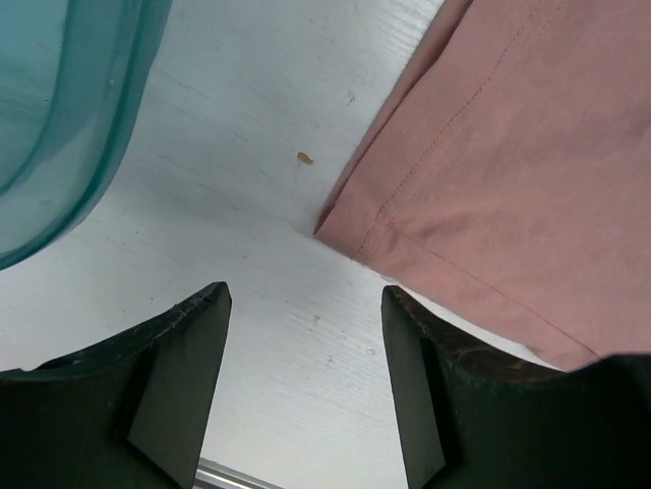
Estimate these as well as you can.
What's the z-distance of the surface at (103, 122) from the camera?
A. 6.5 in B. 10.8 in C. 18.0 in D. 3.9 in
A.
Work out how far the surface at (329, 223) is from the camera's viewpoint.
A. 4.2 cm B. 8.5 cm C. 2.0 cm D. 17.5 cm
D.
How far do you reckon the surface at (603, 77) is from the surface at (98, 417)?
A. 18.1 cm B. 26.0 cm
A.
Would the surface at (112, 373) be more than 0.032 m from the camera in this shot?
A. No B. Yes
B.
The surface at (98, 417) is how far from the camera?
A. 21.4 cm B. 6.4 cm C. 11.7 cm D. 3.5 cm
B.
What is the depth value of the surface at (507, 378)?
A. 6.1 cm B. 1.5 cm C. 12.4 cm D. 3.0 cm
A.
